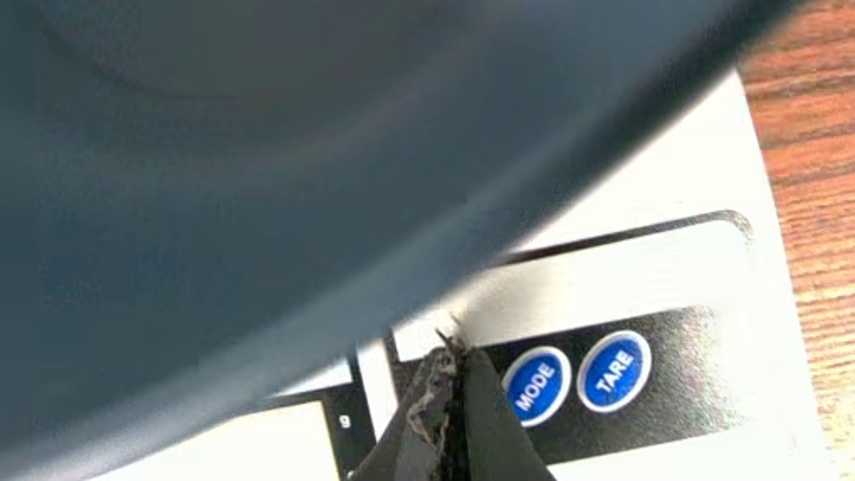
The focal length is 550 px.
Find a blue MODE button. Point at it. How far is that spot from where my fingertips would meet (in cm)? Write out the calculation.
Where the fingertips would meet: at (462, 377), depth: about 9.5 cm
Blue MODE button: at (535, 380), depth: about 9.9 cm
Forward = object depth - fingertip depth = 9.9 - 9.5 = 0.4 cm
Right of the fingertips: about 1.3 cm
Down from the fingertips: about 0.2 cm
Total distance = sqrt(forward^2 + right^2 + down^2) = sqrt(0.4^2 + 1.3^2 + 0.2^2) = 1.4 cm
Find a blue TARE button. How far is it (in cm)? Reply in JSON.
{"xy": [615, 369], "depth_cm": 9.8}
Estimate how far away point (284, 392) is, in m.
0.102
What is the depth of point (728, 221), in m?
0.097
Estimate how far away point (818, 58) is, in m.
0.120
